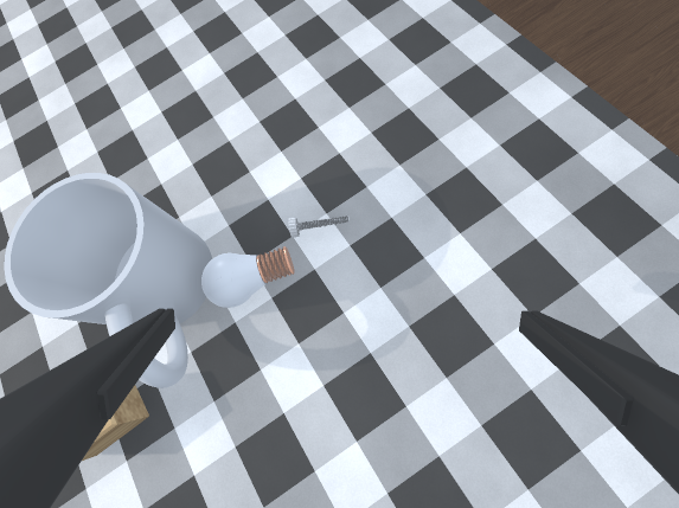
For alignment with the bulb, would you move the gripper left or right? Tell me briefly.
Going by the photo, left.

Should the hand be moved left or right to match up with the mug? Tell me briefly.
The mug? left.

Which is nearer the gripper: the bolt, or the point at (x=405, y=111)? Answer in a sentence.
The bolt is nearest.

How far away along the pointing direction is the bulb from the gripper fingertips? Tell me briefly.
7.6 cm in the pointing direction.

